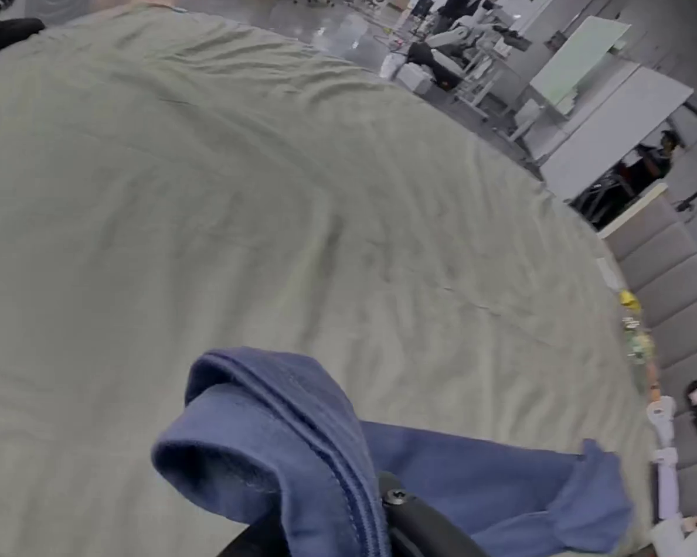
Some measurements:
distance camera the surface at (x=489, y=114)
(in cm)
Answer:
386.9 centimeters.
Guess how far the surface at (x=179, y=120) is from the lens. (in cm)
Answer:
38.3 centimeters.
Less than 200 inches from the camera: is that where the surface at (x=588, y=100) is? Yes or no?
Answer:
Yes.
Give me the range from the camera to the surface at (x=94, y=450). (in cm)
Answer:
15.8 centimeters.
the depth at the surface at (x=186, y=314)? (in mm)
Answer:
246 millimeters.
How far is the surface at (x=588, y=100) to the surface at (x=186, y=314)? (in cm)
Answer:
418.8 centimeters.
